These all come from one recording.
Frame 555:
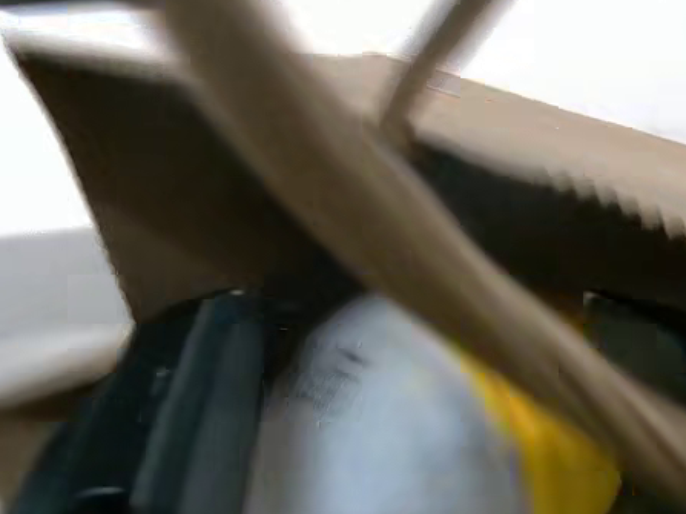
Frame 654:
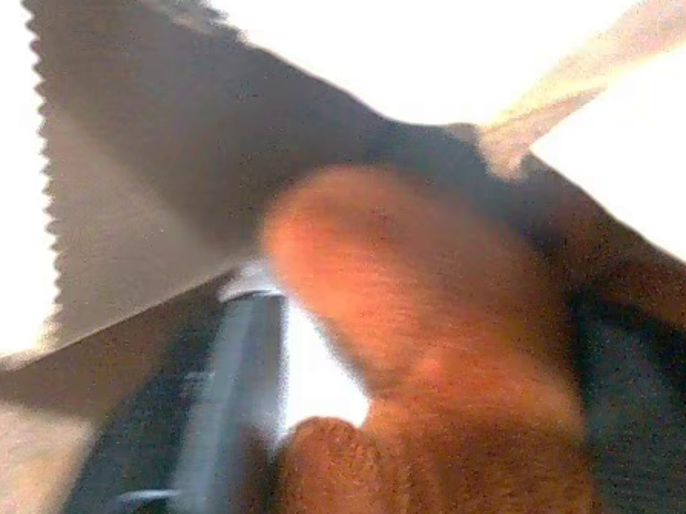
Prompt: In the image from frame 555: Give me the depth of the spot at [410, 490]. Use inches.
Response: Around 3.2 inches

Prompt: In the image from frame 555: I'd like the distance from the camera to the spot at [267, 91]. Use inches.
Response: Around 3.1 inches

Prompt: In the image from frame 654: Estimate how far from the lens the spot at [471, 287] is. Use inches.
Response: Around 3.6 inches

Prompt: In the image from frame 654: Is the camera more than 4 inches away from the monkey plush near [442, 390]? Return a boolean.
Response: False

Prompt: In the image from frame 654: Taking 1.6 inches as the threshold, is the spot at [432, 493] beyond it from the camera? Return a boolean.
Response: True

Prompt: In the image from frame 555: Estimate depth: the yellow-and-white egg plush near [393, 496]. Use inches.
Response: Around 3.2 inches

